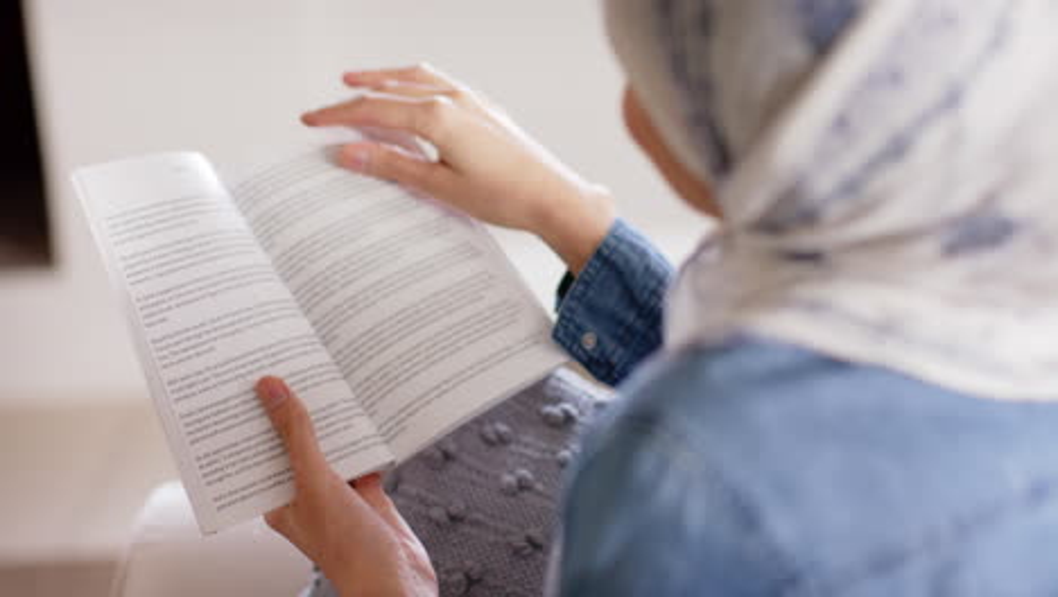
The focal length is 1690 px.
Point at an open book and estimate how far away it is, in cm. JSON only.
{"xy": [306, 317], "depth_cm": 90.7}
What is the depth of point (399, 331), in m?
0.899
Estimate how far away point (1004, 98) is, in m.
0.612
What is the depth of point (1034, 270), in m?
0.638
